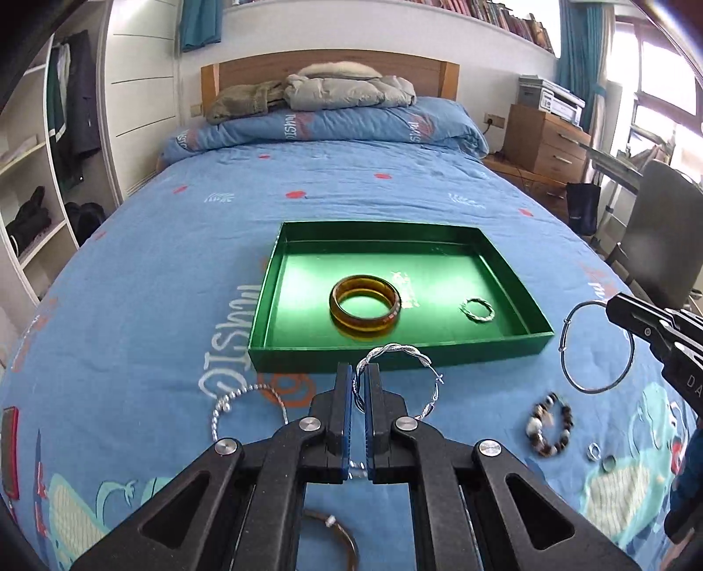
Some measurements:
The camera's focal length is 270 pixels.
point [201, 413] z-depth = 0.191 metres
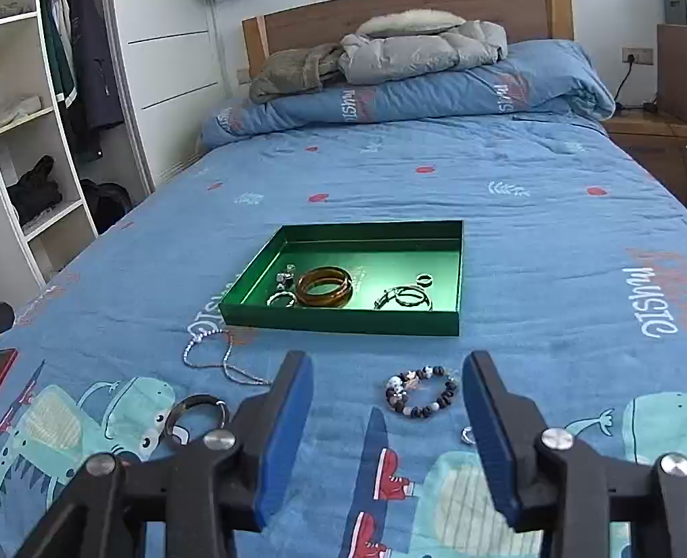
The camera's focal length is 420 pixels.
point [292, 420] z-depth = 0.095 metres
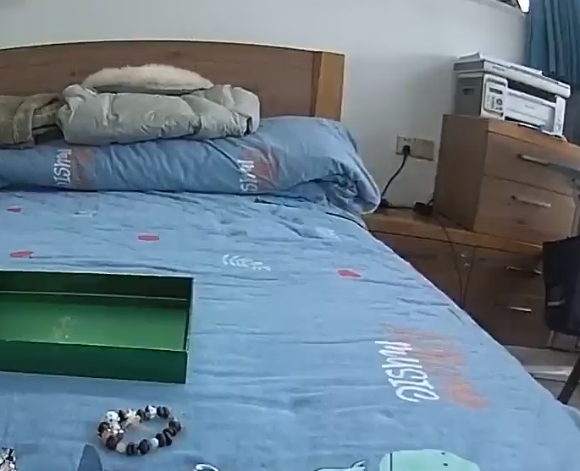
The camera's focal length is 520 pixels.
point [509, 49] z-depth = 2.137 metres
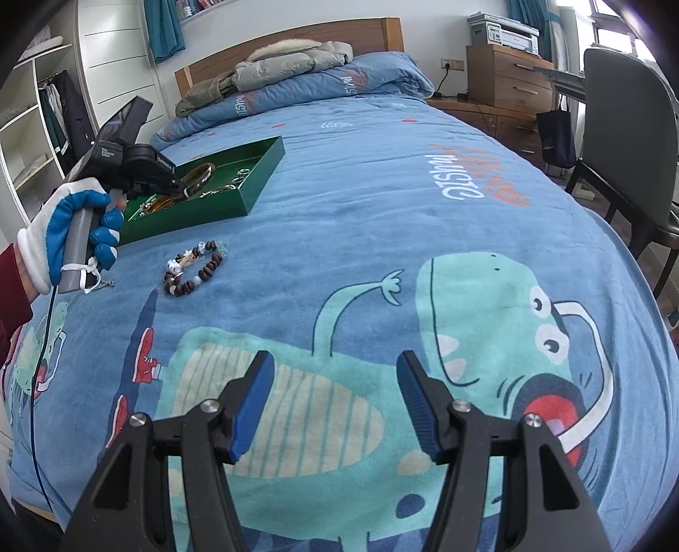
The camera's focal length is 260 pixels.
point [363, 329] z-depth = 0.154 metres
